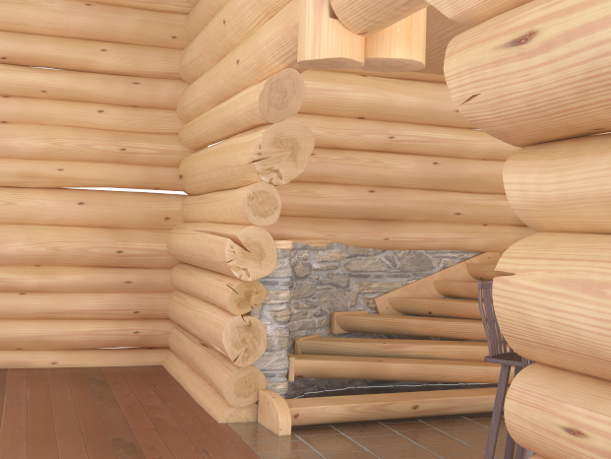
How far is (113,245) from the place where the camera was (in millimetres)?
9857

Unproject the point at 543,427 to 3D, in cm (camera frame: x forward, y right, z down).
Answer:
(274, 76, 63)

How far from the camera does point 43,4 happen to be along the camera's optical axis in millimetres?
9619

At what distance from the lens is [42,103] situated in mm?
9683

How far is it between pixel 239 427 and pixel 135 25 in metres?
4.98

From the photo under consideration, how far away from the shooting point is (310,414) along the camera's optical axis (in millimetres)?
6976

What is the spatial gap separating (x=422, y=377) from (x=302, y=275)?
1.51 metres

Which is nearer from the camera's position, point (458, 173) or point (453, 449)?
point (453, 449)

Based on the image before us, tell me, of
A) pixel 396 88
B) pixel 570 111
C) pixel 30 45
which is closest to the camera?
pixel 570 111

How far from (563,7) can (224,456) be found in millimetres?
4409

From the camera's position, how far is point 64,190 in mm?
9914

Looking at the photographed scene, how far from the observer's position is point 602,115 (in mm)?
2617

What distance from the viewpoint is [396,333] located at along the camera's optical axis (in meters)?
8.63

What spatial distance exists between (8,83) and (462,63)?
7371 mm

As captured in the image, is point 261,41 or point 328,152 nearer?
point 261,41

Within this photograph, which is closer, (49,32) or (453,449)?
(453,449)

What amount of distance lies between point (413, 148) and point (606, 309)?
6692 mm

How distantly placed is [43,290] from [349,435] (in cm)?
443

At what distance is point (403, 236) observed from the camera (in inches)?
353

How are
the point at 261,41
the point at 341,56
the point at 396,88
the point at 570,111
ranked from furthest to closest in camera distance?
the point at 396,88 > the point at 261,41 > the point at 341,56 > the point at 570,111

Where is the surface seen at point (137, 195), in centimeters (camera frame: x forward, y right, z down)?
(1011, -192, -39)

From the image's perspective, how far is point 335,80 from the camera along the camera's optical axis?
28.5 feet

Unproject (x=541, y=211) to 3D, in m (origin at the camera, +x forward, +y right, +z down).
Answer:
(2.98, 0.82, -0.06)
